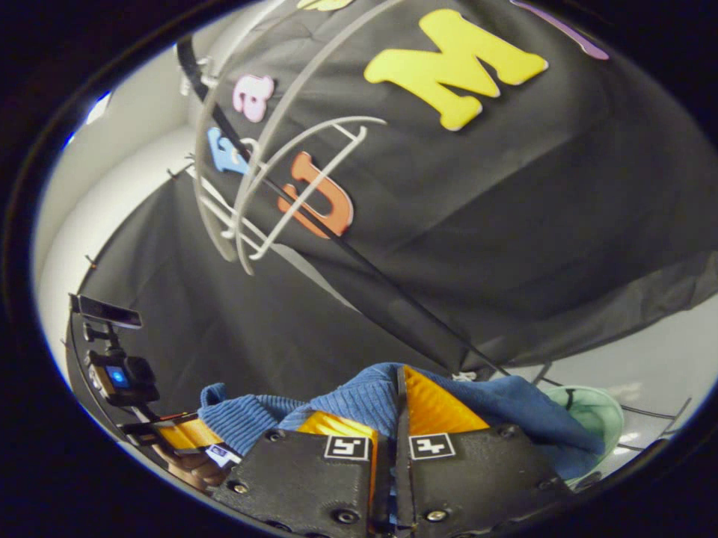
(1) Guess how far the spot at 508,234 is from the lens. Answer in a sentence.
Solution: From the lens, the spot at 508,234 is about 49.7 centimeters away.
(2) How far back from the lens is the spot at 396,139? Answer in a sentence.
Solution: The depth of the spot at 396,139 is 48.3 centimeters.
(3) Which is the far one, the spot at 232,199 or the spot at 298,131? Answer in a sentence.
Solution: Of the spot at 232,199 and the spot at 298,131, the one sitting further away is the spot at 232,199.
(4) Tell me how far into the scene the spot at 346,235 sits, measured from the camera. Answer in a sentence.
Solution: Seen from the camera, the spot at 346,235 lies at a depth of 78.4 centimeters.
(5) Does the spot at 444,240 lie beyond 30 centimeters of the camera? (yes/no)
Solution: Yes
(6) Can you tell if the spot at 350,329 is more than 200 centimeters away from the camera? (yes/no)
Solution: No
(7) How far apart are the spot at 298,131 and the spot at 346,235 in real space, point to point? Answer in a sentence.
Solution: The Euclidean distance from the spot at 298,131 to the spot at 346,235 measures 41.9 centimeters.
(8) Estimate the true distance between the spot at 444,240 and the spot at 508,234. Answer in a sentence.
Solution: A straight line from the spot at 444,240 to the spot at 508,234 would be 17.6 centimeters long.
